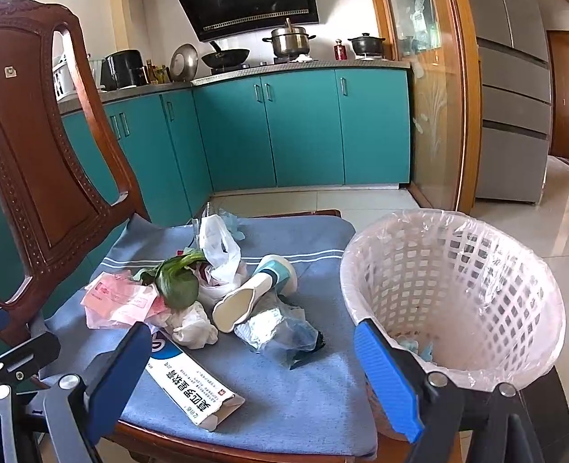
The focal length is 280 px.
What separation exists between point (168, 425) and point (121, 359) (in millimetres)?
162

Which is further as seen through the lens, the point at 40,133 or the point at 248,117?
the point at 248,117

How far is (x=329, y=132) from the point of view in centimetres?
149.1

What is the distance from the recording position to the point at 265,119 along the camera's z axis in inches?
58.53

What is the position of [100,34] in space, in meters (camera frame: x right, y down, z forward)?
(-1.101, -1.279, 1.124)

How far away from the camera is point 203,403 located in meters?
0.178

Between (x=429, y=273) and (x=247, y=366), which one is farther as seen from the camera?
(x=429, y=273)

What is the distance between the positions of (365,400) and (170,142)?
133.4 centimetres

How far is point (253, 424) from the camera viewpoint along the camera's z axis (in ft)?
0.597

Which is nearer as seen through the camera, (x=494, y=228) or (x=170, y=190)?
(x=494, y=228)

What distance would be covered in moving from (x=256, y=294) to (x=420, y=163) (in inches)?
57.17

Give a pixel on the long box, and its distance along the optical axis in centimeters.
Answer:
(192, 383), 19.6 centimeters

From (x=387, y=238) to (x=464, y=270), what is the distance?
0.494 feet

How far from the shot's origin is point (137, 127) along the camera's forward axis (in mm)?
957

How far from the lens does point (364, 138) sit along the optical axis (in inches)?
58.42

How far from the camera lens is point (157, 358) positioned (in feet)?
0.741

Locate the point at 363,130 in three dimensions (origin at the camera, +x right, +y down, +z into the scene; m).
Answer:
(0.456, -0.573, 1.460)

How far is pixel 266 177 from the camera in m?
1.665

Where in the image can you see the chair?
[11, 145]
